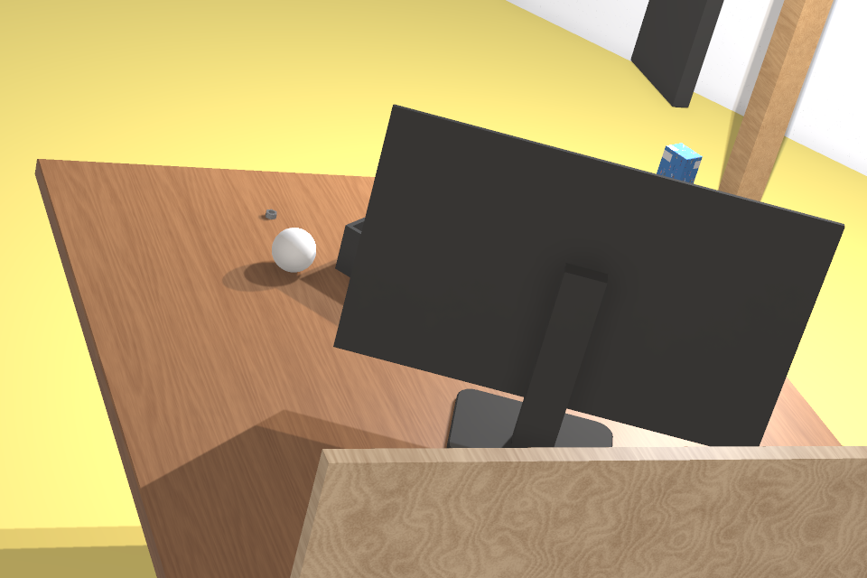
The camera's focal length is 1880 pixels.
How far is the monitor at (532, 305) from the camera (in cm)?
241.0
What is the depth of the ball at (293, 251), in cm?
273.5
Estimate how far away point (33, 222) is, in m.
3.96
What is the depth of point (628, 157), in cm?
496.2
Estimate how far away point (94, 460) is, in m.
3.31
